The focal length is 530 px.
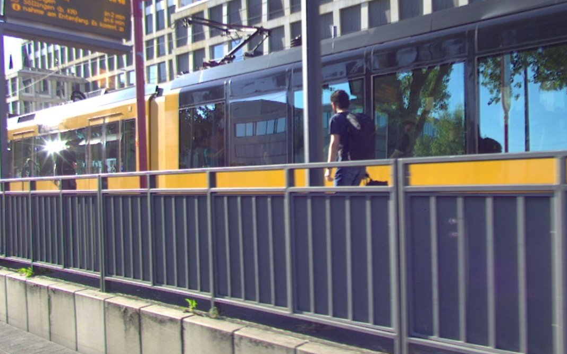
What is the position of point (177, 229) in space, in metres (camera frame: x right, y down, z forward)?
(-0.73, 0.35, 3.69)

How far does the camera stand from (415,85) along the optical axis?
10.3 meters

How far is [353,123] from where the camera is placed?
5809mm

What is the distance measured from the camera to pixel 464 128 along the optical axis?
22.9 ft

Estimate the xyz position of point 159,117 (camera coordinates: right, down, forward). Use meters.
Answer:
(-2.76, -1.30, 11.95)

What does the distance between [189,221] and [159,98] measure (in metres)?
8.87

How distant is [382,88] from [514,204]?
8918mm

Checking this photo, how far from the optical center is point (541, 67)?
870 cm

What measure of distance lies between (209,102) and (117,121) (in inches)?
136

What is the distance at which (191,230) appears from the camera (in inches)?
143

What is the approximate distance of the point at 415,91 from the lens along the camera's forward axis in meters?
10.3

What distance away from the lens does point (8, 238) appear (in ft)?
18.9

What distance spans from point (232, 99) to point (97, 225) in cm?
614

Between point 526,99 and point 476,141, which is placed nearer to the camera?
point 476,141

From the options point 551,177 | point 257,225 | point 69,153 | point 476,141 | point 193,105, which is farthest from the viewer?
point 69,153

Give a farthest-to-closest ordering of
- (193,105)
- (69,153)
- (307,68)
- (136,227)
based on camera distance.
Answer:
1. (69,153)
2. (193,105)
3. (136,227)
4. (307,68)

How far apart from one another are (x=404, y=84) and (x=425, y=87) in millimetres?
480

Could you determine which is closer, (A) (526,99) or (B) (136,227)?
(B) (136,227)

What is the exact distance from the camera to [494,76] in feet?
30.3

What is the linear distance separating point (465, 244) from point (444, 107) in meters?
8.10

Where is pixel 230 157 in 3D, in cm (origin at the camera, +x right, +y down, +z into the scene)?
(-103, -37, 1043)

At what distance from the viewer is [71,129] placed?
1465cm

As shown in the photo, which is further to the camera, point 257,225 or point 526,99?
point 526,99
